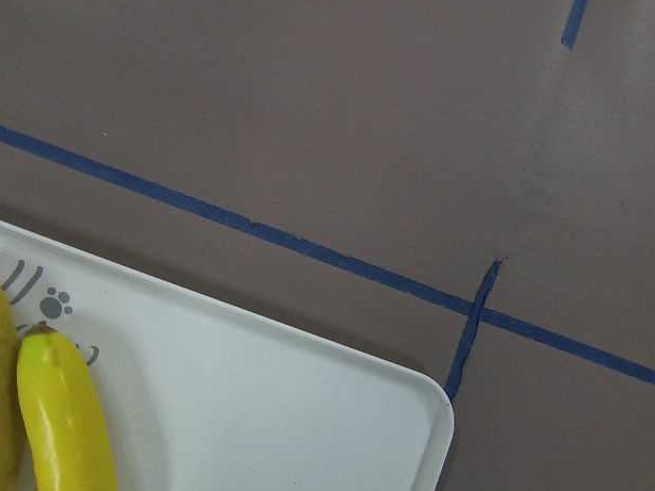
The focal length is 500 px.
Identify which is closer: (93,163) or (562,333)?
(93,163)

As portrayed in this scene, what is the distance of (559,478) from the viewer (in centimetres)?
34.0

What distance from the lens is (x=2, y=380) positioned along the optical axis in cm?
28.5

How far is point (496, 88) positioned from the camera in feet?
1.16

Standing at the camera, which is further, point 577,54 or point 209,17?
point 577,54

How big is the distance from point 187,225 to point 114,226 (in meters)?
0.05

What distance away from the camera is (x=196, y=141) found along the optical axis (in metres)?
0.33

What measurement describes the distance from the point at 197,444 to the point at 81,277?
13.0 centimetres

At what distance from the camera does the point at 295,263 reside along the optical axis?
33.2cm

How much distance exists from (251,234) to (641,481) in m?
0.33

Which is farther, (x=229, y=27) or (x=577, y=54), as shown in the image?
(x=577, y=54)

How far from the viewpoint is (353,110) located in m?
0.34

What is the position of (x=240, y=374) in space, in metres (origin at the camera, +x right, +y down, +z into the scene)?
(-0.057, 0.084, 0.321)

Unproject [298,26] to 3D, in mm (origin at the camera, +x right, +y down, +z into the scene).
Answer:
(-20, -151, 342)

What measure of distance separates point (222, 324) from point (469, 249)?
0.575 feet

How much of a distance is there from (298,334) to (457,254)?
0.12m

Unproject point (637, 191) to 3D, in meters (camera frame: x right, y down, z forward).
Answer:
(0.226, -0.040, 0.359)

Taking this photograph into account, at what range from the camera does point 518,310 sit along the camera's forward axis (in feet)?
1.13

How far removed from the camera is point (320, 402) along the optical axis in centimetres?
32.5

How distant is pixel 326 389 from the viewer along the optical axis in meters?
0.33

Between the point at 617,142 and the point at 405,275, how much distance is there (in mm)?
186
